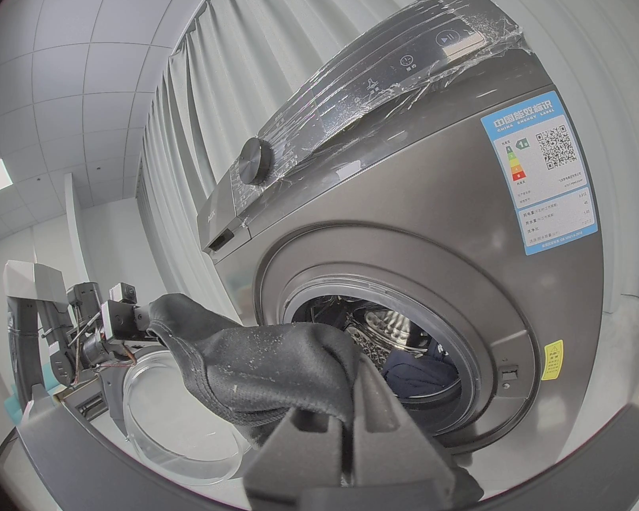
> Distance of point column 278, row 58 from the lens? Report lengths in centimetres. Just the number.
78.0
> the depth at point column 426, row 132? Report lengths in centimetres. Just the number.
12.8
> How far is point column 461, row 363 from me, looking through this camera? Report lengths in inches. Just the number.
7.0
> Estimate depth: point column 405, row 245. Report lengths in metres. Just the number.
0.179
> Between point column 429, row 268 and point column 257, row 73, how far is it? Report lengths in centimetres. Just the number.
122.6
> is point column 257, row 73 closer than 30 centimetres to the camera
no
